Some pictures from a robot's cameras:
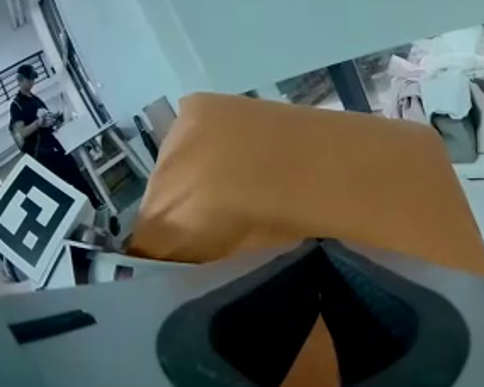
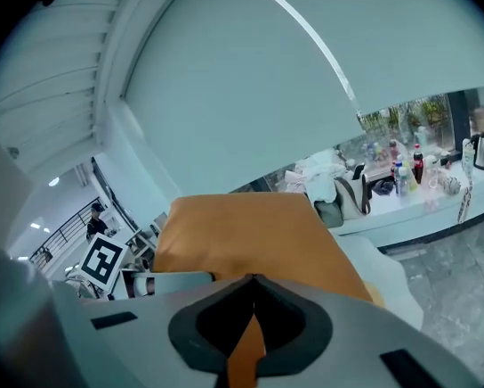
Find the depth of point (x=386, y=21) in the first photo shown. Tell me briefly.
About 65.4cm from the camera.
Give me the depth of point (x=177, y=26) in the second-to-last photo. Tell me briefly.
Around 144.6cm.
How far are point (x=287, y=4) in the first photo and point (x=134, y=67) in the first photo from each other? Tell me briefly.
Best guess: 143.1cm.
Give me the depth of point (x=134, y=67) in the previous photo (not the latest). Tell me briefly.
185.2cm.
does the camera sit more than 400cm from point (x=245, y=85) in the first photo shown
No
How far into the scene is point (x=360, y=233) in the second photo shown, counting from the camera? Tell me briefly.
Close to 59.8cm.
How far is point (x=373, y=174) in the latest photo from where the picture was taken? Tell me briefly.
71.5cm.
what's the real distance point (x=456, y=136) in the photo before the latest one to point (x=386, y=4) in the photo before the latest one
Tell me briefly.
They're about 52.9cm apart.
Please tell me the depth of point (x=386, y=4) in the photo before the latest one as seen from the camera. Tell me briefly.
Roughly 61.0cm.
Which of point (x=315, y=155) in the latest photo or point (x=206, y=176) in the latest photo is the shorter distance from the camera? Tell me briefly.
Point (x=315, y=155) in the latest photo is the nearer one.
